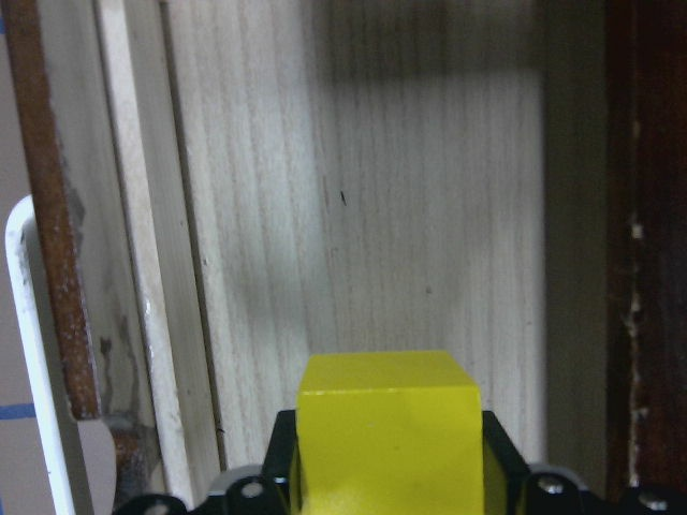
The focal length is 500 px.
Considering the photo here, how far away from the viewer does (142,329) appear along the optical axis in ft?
0.573

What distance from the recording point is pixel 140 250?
0.169 m

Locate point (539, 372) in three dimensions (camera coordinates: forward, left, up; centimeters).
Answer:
(22.6, -8.4, -5.2)

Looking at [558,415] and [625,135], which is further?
[558,415]

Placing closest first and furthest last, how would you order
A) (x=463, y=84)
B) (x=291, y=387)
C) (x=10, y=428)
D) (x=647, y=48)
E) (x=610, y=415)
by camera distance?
(x=647, y=48)
(x=610, y=415)
(x=463, y=84)
(x=291, y=387)
(x=10, y=428)

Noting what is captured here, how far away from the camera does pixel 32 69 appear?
0.412ft

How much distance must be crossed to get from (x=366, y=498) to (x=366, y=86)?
0.148 meters

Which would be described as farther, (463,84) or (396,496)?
(463,84)

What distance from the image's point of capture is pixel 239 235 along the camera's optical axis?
0.695ft

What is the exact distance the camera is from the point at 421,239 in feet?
0.698

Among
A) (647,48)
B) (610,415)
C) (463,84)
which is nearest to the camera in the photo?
(647,48)

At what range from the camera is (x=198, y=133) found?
20.2 centimetres

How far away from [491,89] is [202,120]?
11.6 cm

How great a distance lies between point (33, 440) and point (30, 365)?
0.728 ft

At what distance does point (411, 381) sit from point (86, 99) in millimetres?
123

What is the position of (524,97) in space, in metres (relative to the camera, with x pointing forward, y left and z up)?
(0.201, -0.069, 0.064)

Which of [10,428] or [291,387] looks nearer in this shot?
[291,387]

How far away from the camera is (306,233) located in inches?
8.42

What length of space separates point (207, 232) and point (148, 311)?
47 millimetres

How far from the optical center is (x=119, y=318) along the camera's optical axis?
0.158 metres

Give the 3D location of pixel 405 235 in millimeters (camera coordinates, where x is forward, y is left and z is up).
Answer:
(212, -22, 9)

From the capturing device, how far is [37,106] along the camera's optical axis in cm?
12.7

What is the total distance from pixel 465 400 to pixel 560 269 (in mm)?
103
